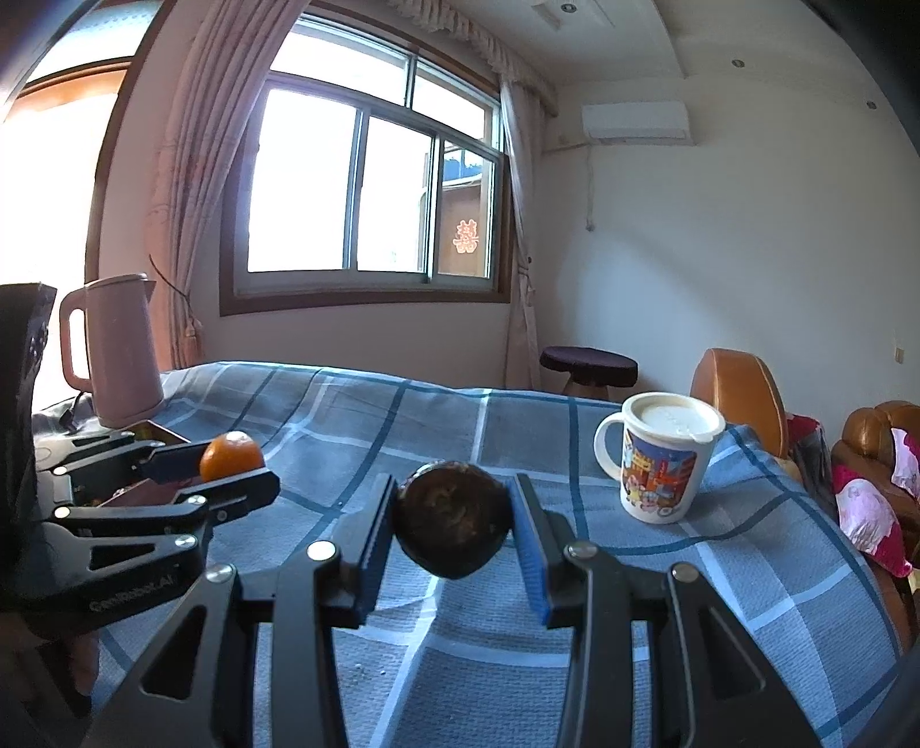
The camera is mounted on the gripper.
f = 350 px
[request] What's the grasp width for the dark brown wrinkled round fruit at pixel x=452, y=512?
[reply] about 3.7 cm
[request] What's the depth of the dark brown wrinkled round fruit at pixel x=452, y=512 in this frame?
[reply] about 10.5 cm
